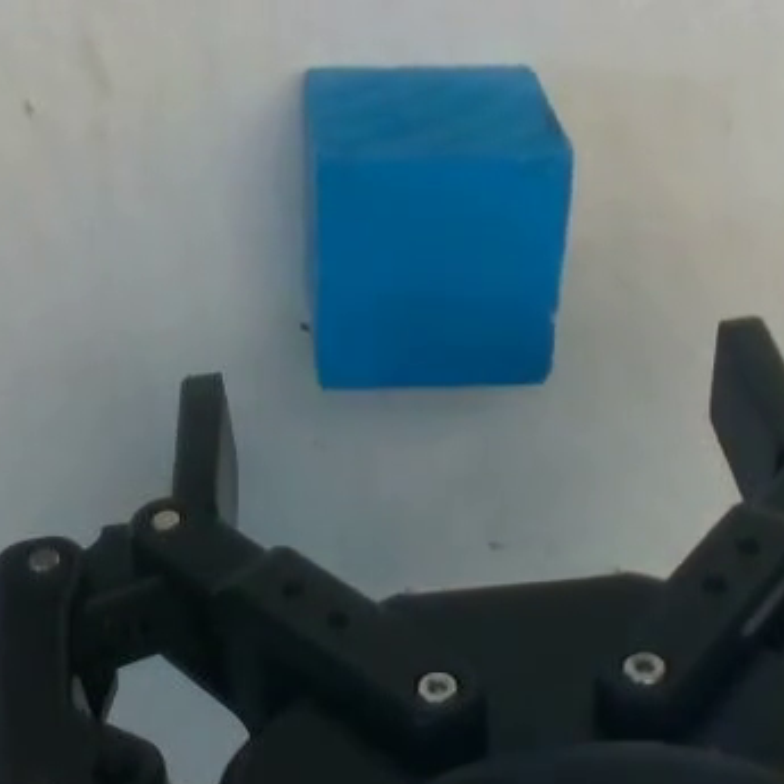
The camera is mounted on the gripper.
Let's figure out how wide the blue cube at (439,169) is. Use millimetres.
49 mm.
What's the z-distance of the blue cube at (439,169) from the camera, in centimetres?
25.4 cm.
